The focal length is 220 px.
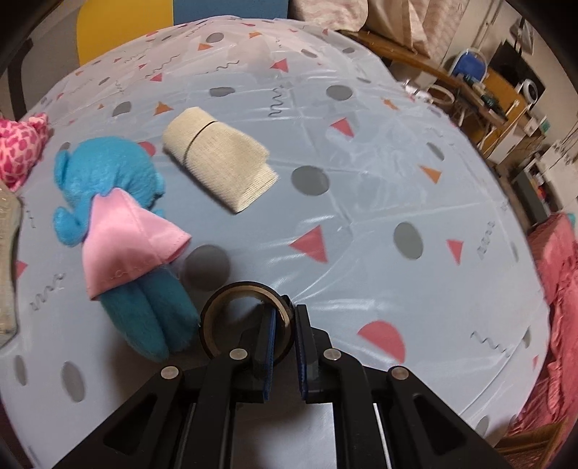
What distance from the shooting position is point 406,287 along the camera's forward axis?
0.463 feet

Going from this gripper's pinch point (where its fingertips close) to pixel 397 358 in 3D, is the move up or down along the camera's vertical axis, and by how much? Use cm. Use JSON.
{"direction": "down", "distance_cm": 3.3}

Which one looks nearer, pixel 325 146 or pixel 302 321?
pixel 302 321

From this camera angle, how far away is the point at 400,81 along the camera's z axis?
539 millimetres

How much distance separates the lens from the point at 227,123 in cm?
18.3

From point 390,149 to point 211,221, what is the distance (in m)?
0.188

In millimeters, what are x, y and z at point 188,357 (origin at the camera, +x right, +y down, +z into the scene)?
(-55, 61, 110)

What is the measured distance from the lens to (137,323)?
0.092 meters

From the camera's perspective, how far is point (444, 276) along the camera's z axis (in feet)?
0.488

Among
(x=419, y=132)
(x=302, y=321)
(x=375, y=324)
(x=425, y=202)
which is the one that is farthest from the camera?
(x=419, y=132)

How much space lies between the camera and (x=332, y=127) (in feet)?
0.632

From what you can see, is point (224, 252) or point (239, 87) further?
point (239, 87)

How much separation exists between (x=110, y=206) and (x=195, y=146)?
7.4cm

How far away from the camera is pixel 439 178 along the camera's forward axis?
194 millimetres

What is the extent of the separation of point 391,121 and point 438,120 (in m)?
0.140

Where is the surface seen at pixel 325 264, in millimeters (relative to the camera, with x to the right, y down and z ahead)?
(27, 8, 142)

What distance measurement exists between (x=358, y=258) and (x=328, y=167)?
0.081 metres

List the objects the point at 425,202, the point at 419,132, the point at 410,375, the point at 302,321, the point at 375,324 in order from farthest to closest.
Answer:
the point at 419,132 > the point at 425,202 > the point at 375,324 > the point at 302,321 > the point at 410,375

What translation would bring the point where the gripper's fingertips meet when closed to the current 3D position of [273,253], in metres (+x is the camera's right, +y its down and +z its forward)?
(-0.008, -0.036, 0.012)

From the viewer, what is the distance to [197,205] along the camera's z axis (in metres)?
0.149

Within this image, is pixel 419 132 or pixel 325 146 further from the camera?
pixel 419 132

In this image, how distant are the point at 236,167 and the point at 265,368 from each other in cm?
11.3

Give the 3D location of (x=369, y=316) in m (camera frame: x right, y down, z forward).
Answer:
(0.055, 0.041, 0.131)

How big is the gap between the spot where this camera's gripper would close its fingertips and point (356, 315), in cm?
4.4

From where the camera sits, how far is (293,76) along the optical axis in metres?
0.211

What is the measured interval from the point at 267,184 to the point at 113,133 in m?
0.201

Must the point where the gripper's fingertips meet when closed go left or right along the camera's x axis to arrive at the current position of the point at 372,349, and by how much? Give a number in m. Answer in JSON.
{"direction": "right", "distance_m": 0.054}
